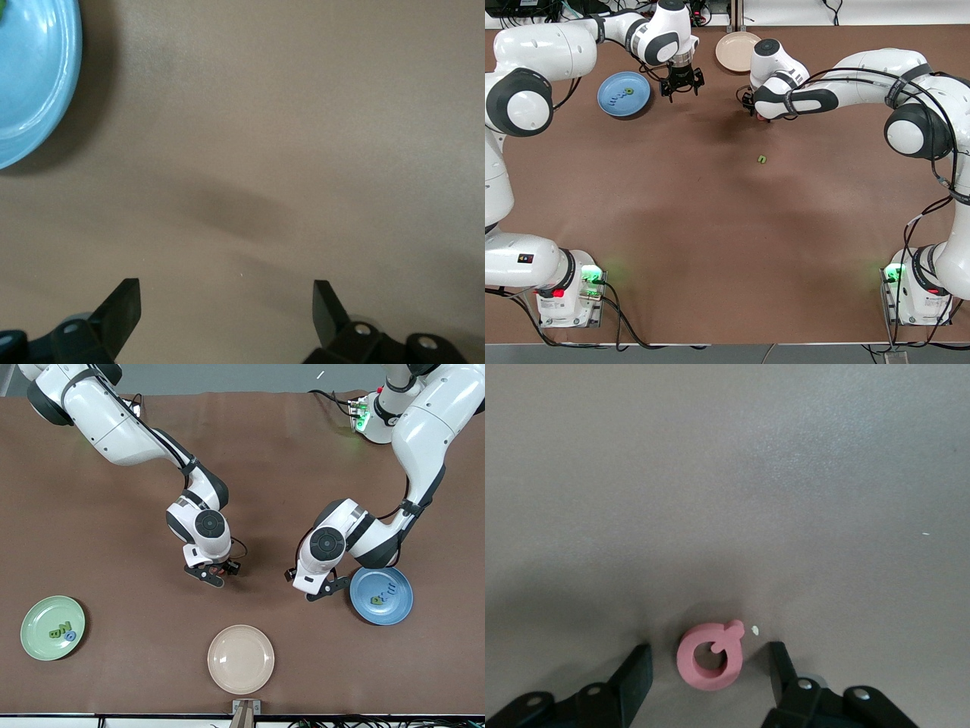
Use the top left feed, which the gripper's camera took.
Query: The blue plate at (38, 84) closer than 8.9 centimeters to the fingertips? (Y/N)
Result: N
